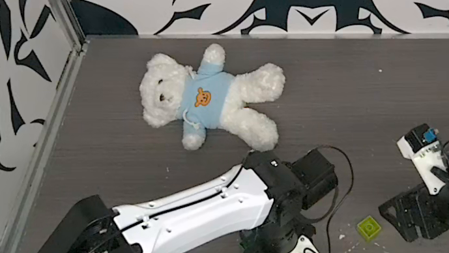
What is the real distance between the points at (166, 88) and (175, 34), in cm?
29.8
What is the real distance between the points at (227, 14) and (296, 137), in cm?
38.7
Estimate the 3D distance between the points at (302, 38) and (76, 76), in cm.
55.8
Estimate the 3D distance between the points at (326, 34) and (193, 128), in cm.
44.4
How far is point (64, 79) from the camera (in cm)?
121.2
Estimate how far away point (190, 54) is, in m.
1.04
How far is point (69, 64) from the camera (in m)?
1.24
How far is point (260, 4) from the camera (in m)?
1.19
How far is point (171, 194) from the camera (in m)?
0.52
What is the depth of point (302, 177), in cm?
67.2
